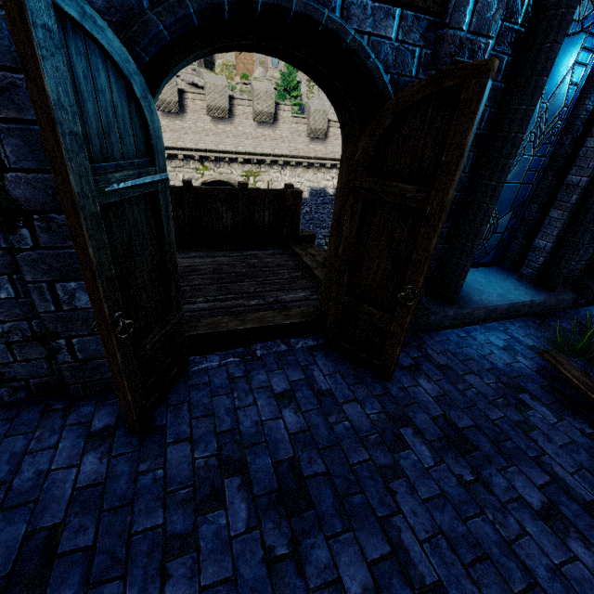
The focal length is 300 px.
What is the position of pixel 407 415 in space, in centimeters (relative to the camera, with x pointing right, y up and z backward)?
(102, -109, -274)

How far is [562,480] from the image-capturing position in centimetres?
233

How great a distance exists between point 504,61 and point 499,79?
118mm

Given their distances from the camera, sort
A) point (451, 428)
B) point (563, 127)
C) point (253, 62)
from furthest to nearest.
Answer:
point (253, 62), point (563, 127), point (451, 428)

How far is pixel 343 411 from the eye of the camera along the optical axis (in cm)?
271

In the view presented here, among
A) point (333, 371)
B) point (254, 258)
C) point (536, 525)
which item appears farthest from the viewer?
point (254, 258)

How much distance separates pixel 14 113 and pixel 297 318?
2.97 meters

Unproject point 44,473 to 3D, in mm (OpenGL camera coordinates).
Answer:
(-1730, -1209, -2031)

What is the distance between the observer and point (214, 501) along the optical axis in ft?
6.49

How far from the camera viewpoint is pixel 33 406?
8.12 feet

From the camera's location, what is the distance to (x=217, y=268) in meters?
5.07

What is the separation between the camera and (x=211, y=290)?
439 centimetres

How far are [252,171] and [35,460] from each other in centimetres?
2279

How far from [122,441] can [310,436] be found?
1459 millimetres

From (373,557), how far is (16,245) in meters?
2.96

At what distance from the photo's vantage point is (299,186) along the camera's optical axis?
24.0 metres

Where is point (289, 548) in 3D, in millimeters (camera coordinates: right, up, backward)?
(-48, -1520, -1791)

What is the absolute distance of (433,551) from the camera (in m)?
1.84

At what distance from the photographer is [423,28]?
7.29 feet

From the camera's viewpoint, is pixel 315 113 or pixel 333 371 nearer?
pixel 333 371

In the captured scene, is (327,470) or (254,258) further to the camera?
(254,258)

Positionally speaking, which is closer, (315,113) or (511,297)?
(511,297)

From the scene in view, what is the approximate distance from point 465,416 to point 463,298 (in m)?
1.38
